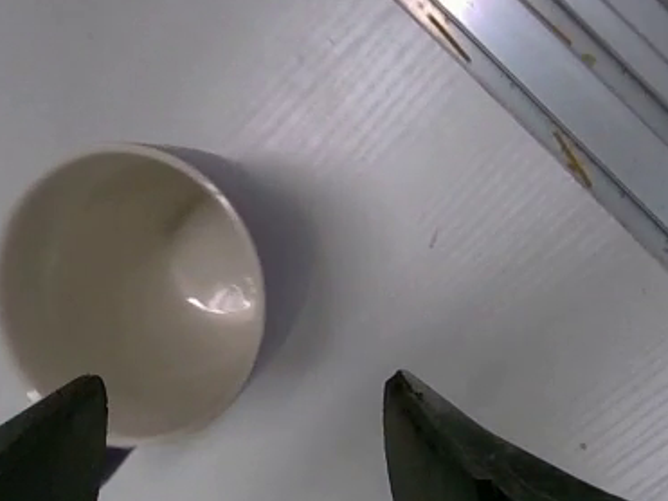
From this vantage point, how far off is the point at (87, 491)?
12.6 centimetres
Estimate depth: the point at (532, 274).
27.5 centimetres
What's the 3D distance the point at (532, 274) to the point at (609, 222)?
3.3 centimetres
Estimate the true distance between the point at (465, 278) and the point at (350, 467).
9.1 centimetres
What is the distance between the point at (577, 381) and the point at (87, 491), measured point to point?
20.3 centimetres
